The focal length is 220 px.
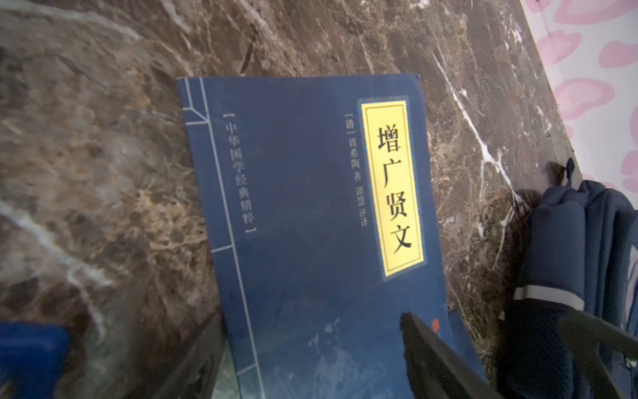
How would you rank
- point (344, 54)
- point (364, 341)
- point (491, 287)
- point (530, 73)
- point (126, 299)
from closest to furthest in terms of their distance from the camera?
1. point (126, 299)
2. point (364, 341)
3. point (344, 54)
4. point (491, 287)
5. point (530, 73)

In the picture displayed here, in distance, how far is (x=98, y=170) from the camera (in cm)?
8.3

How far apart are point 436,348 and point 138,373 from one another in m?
0.109

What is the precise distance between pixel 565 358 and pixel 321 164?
22.9 cm

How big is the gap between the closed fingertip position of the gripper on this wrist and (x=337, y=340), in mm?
29

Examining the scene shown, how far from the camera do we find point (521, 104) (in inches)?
10.03

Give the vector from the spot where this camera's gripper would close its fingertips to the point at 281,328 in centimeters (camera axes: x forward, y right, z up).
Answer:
(0.8, -1.3, -0.4)

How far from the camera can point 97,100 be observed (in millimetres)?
84

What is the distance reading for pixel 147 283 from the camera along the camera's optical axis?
0.088 meters

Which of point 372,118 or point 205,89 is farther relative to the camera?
point 372,118

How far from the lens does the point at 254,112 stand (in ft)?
0.334

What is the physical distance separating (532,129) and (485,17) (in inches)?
5.24

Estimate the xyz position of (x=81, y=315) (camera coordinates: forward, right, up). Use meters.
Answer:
(0.079, -0.081, -0.039)

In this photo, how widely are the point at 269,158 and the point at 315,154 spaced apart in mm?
23

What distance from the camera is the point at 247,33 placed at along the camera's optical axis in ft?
0.367

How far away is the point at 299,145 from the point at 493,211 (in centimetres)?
21.1

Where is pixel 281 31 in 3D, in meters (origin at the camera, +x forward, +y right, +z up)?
(0.121, -0.016, 0.085)

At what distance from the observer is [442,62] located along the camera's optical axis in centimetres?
18.8

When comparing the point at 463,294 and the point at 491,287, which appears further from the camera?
the point at 491,287

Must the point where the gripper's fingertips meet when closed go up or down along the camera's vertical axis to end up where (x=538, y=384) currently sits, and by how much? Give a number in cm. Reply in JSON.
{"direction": "down", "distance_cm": 8.1}

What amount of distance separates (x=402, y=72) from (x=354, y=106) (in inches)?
2.88

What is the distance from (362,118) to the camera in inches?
4.84

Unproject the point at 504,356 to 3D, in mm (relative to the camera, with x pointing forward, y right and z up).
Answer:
(205, 179, -136)

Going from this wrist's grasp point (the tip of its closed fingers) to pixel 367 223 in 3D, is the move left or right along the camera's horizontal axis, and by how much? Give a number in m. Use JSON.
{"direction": "right", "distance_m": 0.032}

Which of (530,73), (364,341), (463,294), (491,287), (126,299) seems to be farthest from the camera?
(530,73)

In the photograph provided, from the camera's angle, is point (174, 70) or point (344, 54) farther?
point (344, 54)

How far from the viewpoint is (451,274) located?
0.177 metres
